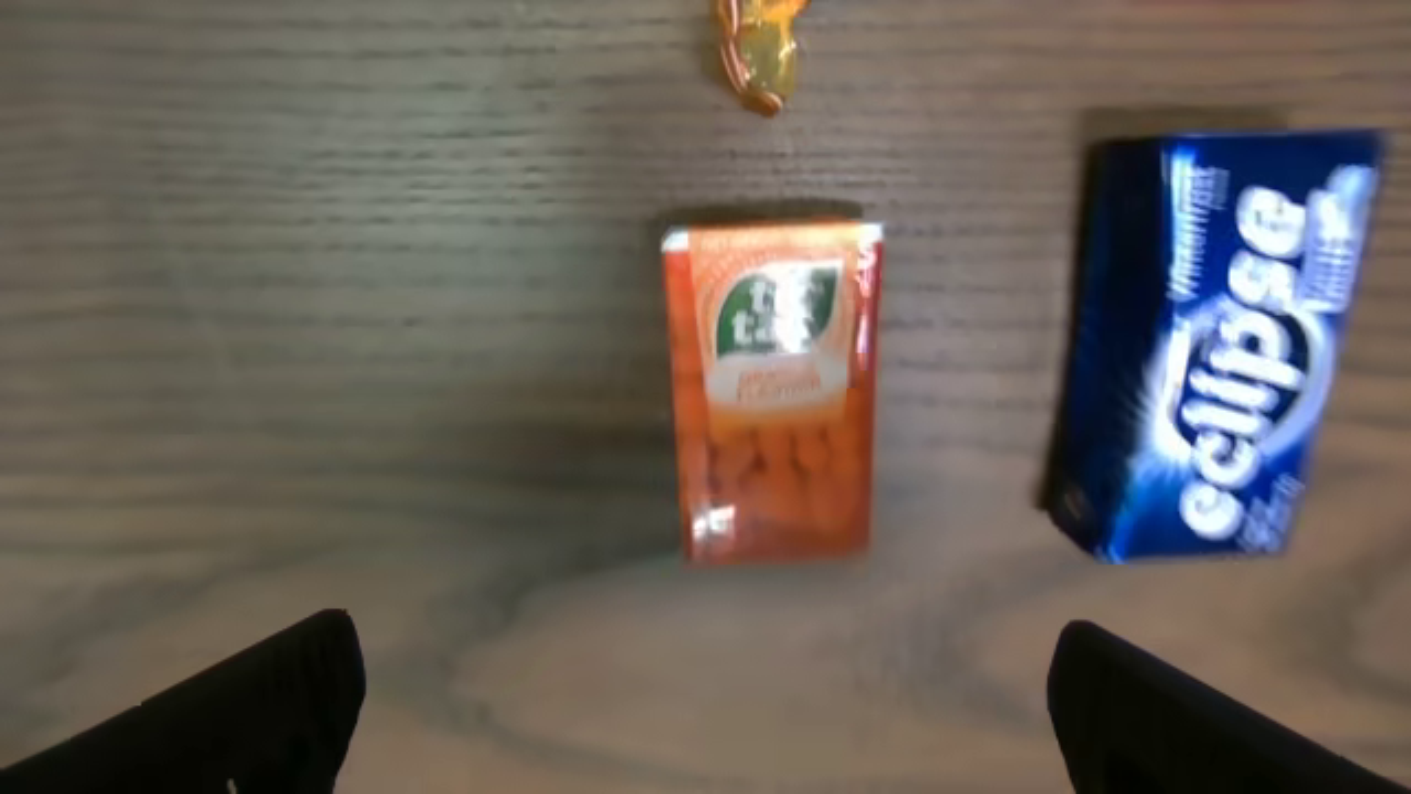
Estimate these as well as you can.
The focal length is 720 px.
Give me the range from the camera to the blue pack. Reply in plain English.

About 11.8 centimeters.

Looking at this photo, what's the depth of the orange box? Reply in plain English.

About 12.4 centimeters from the camera.

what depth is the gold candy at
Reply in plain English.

About 12.1 centimeters.

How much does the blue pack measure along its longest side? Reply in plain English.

I'd say 7.3 centimeters.

